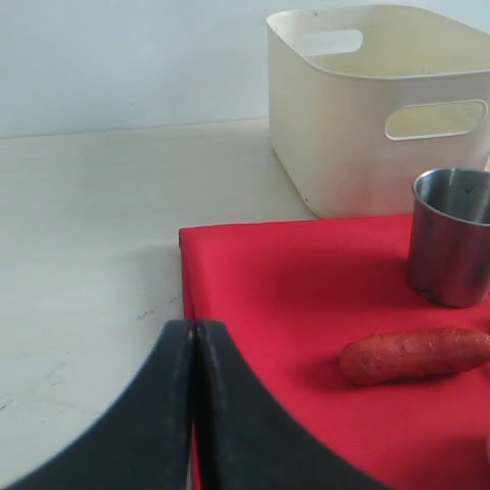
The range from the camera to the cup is 34 cm.
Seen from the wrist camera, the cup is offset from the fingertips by 18 cm to the right.
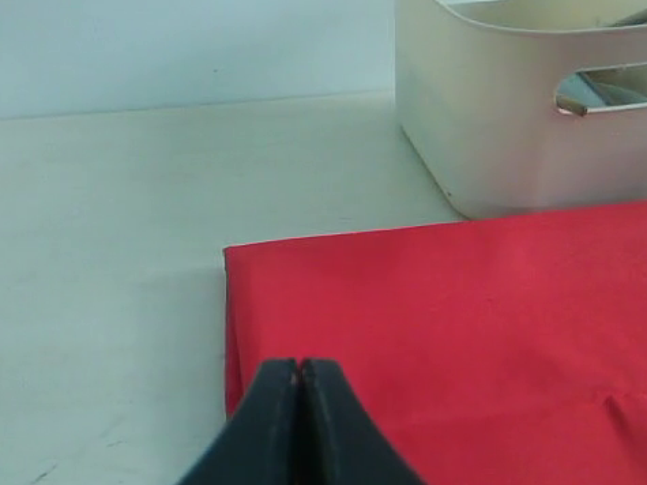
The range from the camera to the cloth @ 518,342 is 36 cm.
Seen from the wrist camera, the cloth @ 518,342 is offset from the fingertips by 12 cm to the right.
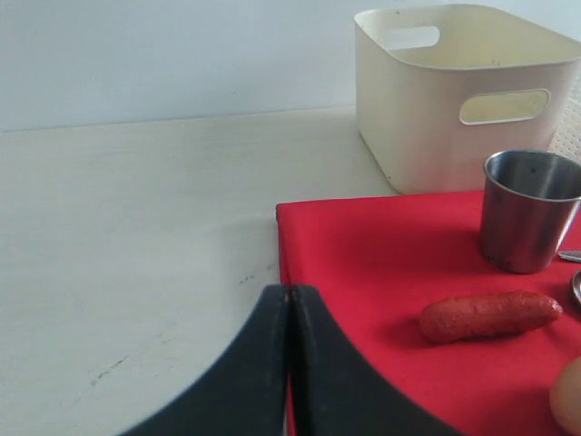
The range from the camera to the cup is 34 cm.
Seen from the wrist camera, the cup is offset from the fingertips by 18 cm to the right.
